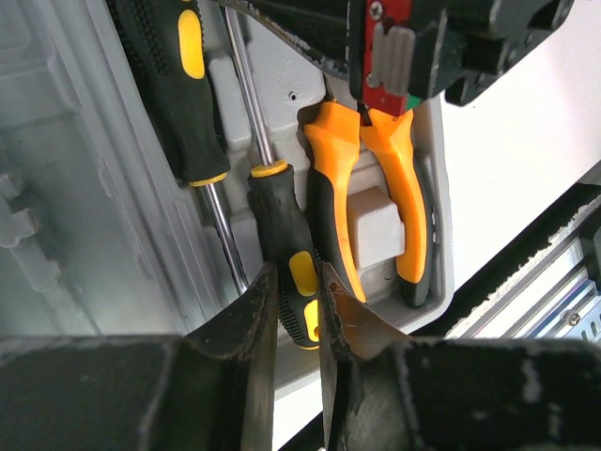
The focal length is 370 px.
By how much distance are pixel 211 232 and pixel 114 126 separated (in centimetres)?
4.9

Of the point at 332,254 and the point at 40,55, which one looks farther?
the point at 332,254

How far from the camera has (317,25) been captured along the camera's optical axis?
0.07 m

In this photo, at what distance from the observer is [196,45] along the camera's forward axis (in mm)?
113

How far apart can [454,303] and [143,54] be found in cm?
21.5

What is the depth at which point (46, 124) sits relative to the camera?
0.382 ft

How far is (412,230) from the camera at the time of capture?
169mm

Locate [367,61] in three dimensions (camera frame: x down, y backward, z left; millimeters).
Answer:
(-26, -57, -10)

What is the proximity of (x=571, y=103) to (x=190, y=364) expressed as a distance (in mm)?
268

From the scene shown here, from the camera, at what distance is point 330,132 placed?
0.457 feet

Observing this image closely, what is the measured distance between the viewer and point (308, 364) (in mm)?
168

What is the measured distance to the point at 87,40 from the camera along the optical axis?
0.346 ft

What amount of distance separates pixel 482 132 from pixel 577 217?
11.4 centimetres

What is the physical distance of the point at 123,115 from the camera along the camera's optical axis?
0.372ft

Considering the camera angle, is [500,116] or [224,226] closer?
[224,226]

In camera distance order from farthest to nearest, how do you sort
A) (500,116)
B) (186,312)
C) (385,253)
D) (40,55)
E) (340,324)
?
(500,116) → (385,253) → (186,312) → (40,55) → (340,324)

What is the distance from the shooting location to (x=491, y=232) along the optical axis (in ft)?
0.73

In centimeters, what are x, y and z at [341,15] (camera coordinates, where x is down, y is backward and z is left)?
(-3.9, -6.7, -0.7)

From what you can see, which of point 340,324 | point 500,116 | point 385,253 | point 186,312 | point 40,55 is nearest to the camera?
point 340,324

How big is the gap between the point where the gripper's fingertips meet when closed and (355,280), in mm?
29

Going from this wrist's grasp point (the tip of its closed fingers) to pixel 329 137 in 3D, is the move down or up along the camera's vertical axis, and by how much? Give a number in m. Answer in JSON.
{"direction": "up", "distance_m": 0.052}

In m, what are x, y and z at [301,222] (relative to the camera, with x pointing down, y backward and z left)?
(-0.002, -0.142, 0.001)

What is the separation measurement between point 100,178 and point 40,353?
0.10 metres

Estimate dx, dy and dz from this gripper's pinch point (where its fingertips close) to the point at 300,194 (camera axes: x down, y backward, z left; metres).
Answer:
(-0.032, -0.005, -0.001)

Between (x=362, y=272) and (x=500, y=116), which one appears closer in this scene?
(x=362, y=272)

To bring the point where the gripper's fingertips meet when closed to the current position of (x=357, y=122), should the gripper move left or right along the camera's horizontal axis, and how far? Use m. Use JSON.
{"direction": "right", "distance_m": 0.023}

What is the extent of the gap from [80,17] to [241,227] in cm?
8.2
